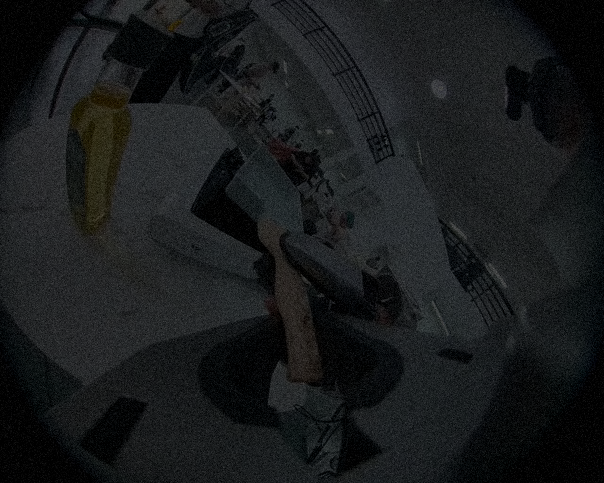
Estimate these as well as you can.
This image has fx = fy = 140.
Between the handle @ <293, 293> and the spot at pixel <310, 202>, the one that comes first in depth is the handle @ <293, 293>.
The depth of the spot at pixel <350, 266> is 0.12 m.
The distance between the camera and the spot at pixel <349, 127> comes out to 3.44 m.
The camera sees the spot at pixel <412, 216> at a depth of 2.34 m.
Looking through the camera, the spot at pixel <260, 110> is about 3.18 m away.
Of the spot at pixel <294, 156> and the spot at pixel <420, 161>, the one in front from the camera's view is the spot at pixel <294, 156>.
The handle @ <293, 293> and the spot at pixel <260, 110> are 5.07 m apart.
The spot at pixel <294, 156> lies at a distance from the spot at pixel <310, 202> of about 1.25 m.
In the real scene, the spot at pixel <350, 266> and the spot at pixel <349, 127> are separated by 4.92 m, point to point.
